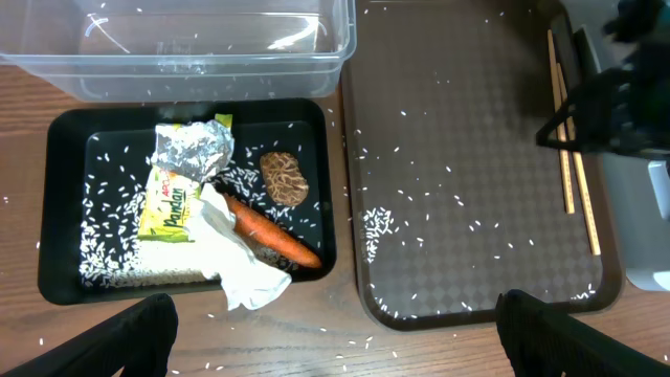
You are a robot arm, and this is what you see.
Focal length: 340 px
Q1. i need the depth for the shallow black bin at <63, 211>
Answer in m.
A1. 0.334 m

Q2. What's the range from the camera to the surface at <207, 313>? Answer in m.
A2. 0.346 m

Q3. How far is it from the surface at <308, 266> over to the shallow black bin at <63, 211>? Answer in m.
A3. 0.249 m

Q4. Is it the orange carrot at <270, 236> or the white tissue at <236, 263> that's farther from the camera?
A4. the orange carrot

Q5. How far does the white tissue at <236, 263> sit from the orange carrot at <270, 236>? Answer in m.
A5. 0.055 m

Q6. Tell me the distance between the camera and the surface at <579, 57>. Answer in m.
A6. 0.423 m

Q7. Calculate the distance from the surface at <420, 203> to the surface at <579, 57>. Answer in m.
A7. 0.282 m

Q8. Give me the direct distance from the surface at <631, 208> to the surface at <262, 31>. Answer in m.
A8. 0.470 m

